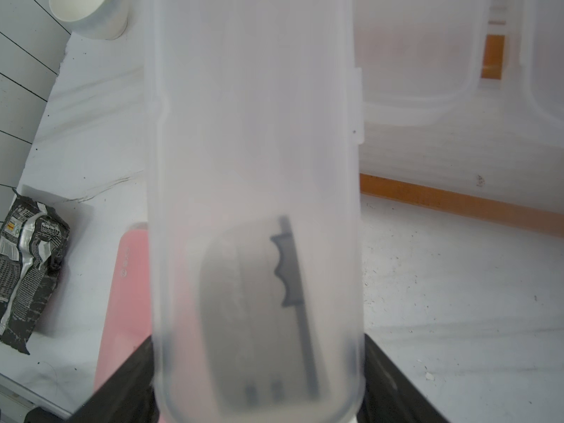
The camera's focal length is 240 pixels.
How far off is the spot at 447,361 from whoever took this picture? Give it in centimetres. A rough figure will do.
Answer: It's about 26 centimetres away.
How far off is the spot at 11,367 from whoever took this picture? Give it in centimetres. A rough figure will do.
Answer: Maybe 31 centimetres.
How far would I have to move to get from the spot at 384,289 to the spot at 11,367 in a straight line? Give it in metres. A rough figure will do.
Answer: My estimate is 0.53 metres.
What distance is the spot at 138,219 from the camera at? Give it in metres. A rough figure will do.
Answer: The depth is 0.33 metres.
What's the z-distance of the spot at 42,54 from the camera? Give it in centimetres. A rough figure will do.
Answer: The spot at 42,54 sits about 39 centimetres away.
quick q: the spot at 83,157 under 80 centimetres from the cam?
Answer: Yep.
